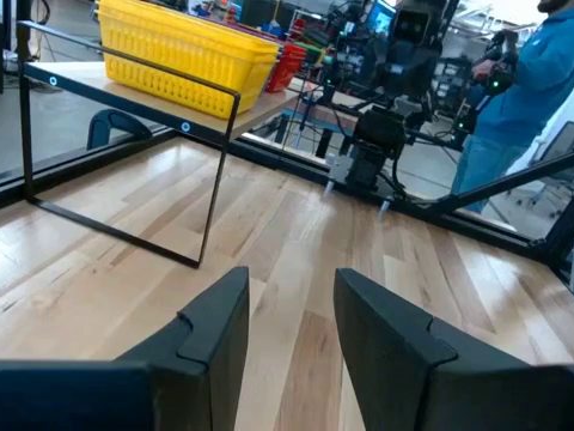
Seen from the camera, the spot at (144, 144) lies further off than the spot at (7, 297) by about 34.9 cm.
In camera coordinates, the spot at (95, 90) has a depth of 32.5 cm.
Of the spot at (98, 219) and the spot at (401, 280), the lower depth value goes to the spot at (98, 219).
Depth-wise, the spot at (255, 184) exceeds the spot at (313, 354) by 31.4 cm.
A straight line from the spot at (95, 90) to the spot at (144, 144) would be 31.2 cm long.
